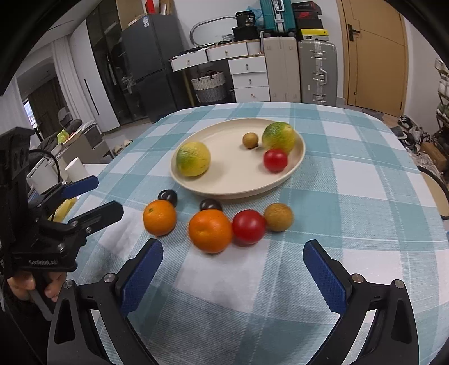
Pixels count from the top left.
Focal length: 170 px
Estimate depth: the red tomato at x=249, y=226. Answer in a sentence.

The depth of the red tomato at x=249, y=226 is 162 millimeters.

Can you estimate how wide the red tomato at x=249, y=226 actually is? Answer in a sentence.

From the image, the width of the red tomato at x=249, y=226 is estimated at 35 millimeters.

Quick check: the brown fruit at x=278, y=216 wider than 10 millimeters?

yes

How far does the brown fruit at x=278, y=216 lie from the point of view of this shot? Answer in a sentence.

From the viewpoint of this photo, the brown fruit at x=278, y=216 is 166 millimeters away.

